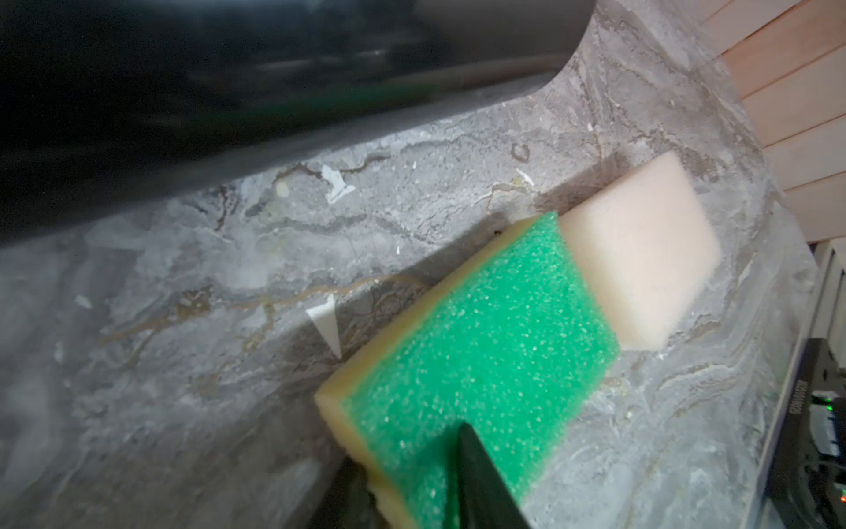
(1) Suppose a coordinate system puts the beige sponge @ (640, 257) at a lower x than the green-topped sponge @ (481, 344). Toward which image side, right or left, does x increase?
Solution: left
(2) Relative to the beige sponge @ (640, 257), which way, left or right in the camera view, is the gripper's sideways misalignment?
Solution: left
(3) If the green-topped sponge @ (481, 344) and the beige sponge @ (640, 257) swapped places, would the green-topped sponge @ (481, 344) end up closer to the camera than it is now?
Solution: no
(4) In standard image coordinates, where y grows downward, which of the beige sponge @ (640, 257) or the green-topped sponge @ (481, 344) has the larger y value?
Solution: the green-topped sponge
